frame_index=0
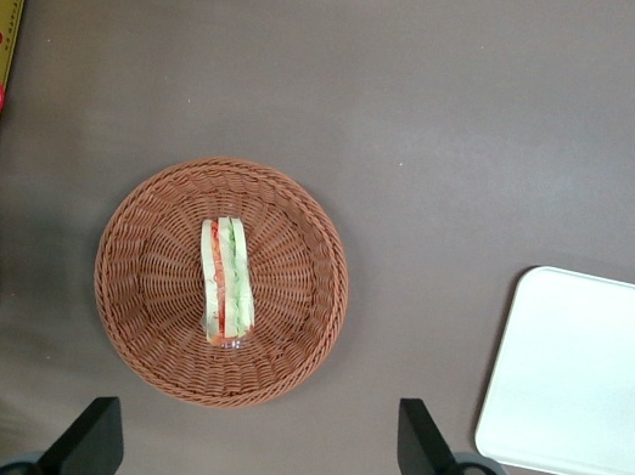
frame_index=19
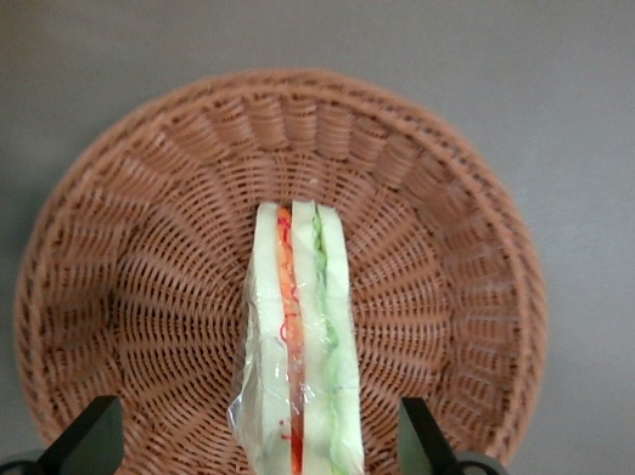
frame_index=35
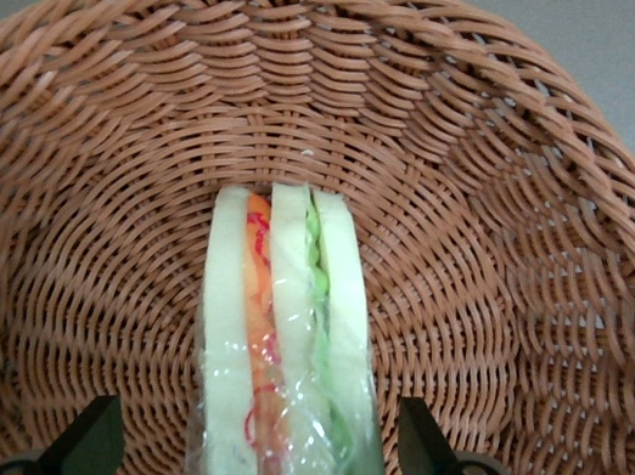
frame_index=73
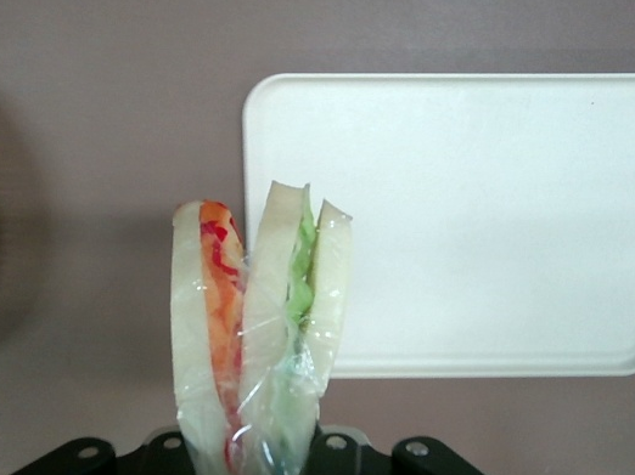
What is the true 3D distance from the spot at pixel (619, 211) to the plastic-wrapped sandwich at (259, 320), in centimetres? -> approx. 40.8 cm
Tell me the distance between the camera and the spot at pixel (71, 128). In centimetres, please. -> approx. 38.3 cm
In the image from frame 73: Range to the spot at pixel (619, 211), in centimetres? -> approx. 41.8 cm
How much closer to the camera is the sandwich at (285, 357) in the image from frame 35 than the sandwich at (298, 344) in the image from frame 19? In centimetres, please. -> 8.9 cm
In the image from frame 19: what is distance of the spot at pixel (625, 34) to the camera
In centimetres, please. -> approx. 30.5 cm
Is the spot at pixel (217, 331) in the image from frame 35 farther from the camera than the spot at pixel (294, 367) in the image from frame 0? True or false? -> false
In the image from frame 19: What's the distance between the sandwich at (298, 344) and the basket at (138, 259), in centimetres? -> approx. 13.1 cm
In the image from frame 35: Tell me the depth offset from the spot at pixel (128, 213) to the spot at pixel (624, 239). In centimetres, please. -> approx. -3.7 cm
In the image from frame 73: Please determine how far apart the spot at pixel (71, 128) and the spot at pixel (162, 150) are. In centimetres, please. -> approx. 7.6 cm
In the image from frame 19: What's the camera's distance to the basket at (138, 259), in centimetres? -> approx. 29.2 cm
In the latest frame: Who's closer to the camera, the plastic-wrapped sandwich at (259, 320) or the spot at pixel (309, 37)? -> the plastic-wrapped sandwich at (259, 320)
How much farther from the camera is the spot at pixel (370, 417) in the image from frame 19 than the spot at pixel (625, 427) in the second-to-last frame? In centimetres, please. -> 13.8 cm
